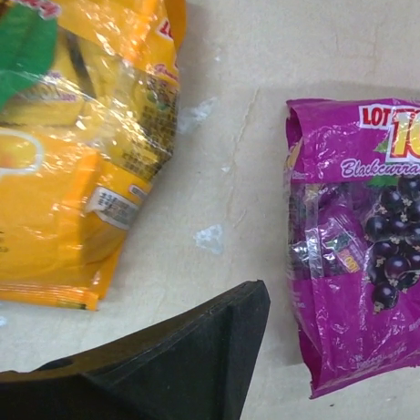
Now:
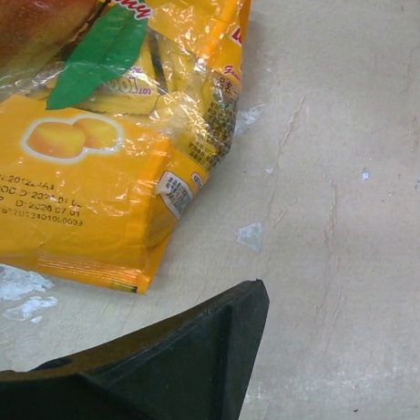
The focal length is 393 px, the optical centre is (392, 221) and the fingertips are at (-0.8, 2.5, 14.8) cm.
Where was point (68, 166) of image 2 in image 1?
out of view
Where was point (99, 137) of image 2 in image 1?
[15, 155]
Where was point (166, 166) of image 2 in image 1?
[96, 181]
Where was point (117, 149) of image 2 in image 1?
[36, 168]
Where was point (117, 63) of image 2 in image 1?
[31, 68]
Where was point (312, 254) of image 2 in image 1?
[278, 253]
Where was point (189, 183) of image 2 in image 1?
[127, 196]
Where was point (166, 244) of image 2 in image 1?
[118, 254]
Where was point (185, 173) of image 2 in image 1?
[121, 186]
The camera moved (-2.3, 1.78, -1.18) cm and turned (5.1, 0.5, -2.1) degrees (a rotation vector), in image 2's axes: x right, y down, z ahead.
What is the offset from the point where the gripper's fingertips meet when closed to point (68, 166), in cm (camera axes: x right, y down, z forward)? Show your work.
Match in image 1: out of view, so can't triangulate
Estimated depth ~ 15.6 cm
Right of the camera = (x - centre x) * depth / focal length = (68 - 392) * 15.6 / 393 = -12.9 cm
Down from the camera = (y - centre y) * depth / focal length = (166 - 221) * 15.6 / 393 = -2.2 cm
Offset = (right, down, depth) - fingertips = (-12.9, -2.2, 15.6) - (-0.8, 2.5, 14.8) = (-12.1, -4.7, 0.8) cm
Between the fingers? no
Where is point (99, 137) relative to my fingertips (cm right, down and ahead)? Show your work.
Match in image 1: (15, 155)
Lens distortion: small
Without the rotation = (15, 155) rotated by (-5.1, -0.5, 2.1) degrees = (15, 176)
Parallax in x = 15 - 99 = -84 px
Pixels from centre = 15 - 392 = -377 px
Depth = (focal length * move right - pixels from centre * move ahead) / parallax = (393 * (-2.3) - (-377) * (-1.18)) / (-84) = (-903.9 - 444.86) / (-84) = -1348.76 / (-84) = 16.1 cm
Right of the camera ~ -12.2 cm
Down from the camera ~ -3.5 cm
Offset = (right, down, depth) - fingertips = (-12.2, -3.5, 16.1) - (-0.8, 2.5, 14.8) = (-11.4, -6.0, 1.3) cm
Between the fingers? no
